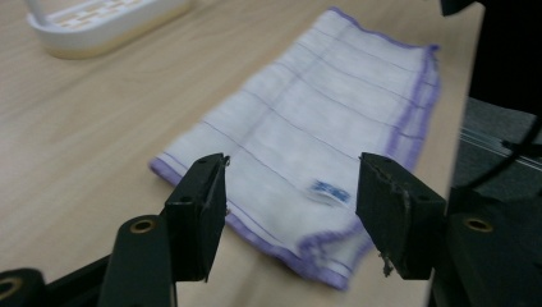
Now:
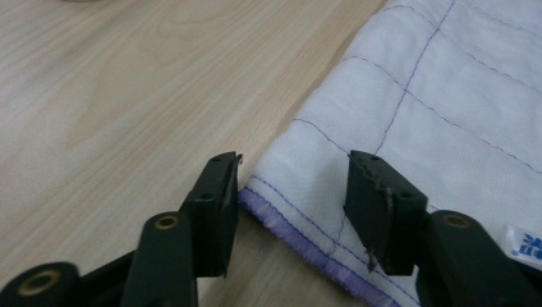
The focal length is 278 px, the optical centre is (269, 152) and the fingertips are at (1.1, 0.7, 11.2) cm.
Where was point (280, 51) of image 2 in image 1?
[202, 90]
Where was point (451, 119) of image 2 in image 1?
[298, 126]
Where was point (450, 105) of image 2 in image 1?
[299, 118]
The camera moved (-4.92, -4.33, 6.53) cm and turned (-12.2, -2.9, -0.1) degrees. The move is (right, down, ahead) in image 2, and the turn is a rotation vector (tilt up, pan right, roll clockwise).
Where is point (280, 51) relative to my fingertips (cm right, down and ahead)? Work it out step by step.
Same point in image 1: (202, 90)
Lens distortion: small
With the camera's turn undone = (202, 90) rotated by (12.2, 2.9, 0.1) degrees = (213, 25)
Parallax in x = 213 − 280 = -67 px
Pixels from centre = 213 − 269 = -56 px
Depth = (focal length × move right − pixels from centre × move ahead) ÷ parallax = (278 × (-4.92) − (-56) × 6.53) ÷ (-67) = (-1367.76 − (-365.68)) ÷ (-67) = -1002.08 ÷ (-67) = 15.0 cm
Right of the camera = (x − centre x) × depth ÷ focal length = (280 − 269) × 15.0 ÷ 278 = 0.6 cm
Down from the camera = (y − centre y) × depth ÷ focal length = (51 − 152) × 15.0 ÷ 278 = -5.4 cm
Offset = (right, down, depth) − fingertips = (0.6, -5.4, 15.0) − (1.1, 0.7, 11.2) = (-0.5, -6.1, 3.8) cm
Would the fingertips close on that exact spot? no
